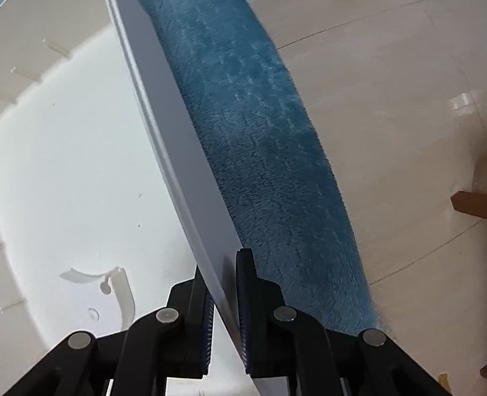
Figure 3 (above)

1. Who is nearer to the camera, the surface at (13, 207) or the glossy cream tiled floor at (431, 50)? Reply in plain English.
the surface at (13, 207)
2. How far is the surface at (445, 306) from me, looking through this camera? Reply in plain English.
Maybe 79.0 centimeters.
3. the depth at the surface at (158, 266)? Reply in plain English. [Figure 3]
I'd estimate 18.6 centimeters.
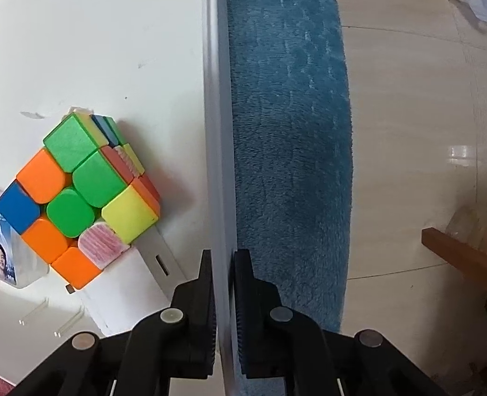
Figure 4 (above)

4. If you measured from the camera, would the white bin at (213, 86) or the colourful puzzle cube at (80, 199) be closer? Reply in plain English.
That would be the white bin.
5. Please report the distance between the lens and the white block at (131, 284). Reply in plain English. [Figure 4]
About 13.7 centimeters from the camera.
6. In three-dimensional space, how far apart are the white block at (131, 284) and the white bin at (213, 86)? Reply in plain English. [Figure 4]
Looks like 11.2 centimeters.
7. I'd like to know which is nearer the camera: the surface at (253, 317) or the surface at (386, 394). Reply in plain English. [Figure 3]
Pretty sure it's the surface at (386, 394).
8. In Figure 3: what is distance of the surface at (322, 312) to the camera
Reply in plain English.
Close to 17.3 centimeters.
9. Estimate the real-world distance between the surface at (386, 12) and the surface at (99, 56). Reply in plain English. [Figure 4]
Just about 95.5 centimeters.
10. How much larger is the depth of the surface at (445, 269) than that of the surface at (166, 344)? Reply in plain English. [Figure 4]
75.8 centimeters behind.
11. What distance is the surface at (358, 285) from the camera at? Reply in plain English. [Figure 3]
About 17.1 centimeters.
